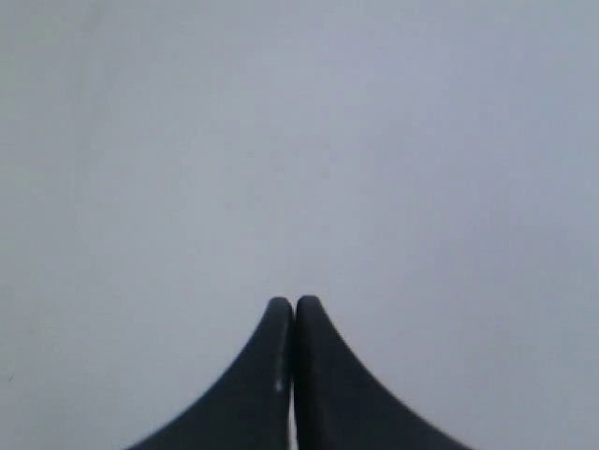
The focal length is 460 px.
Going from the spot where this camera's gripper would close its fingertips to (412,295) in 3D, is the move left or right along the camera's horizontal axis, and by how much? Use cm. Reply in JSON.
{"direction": "right", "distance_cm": 8.0}

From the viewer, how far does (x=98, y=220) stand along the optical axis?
354 millimetres

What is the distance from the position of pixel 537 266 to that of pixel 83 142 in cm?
34.3

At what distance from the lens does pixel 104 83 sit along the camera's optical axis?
0.363m

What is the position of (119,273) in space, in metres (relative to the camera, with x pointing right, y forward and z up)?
(-0.134, 0.347, -0.050)

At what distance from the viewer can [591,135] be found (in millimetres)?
315

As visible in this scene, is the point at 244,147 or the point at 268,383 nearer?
the point at 268,383

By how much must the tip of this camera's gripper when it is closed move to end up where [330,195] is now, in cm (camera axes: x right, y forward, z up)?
(2.4, 21.4, 4.0)

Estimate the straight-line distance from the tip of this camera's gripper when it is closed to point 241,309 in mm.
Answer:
222

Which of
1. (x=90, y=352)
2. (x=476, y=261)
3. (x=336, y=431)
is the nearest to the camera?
(x=336, y=431)

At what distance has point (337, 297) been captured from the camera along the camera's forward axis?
0.328 meters

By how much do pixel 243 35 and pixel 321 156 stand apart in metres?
0.112

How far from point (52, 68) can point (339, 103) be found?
22.9 cm

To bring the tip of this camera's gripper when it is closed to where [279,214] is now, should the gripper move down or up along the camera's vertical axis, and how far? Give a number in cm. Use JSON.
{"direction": "up", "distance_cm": 2.6}

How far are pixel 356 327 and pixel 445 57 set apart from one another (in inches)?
7.97

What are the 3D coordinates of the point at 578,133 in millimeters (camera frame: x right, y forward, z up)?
(191, 317, 49)

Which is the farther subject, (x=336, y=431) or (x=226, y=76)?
(x=226, y=76)

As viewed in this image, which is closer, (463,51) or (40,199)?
(463,51)

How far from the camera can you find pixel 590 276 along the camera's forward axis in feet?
1.007

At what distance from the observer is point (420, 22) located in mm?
338

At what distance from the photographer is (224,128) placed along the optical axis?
0.349 m

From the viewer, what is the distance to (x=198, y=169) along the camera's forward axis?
34.8 centimetres

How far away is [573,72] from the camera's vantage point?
12.63 inches

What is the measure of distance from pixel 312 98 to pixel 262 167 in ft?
0.206

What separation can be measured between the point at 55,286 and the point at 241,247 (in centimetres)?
14.6

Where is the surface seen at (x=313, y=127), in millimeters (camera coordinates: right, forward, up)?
(11, 341, 58)

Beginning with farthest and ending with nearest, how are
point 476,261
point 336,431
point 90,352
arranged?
point 90,352 → point 476,261 → point 336,431
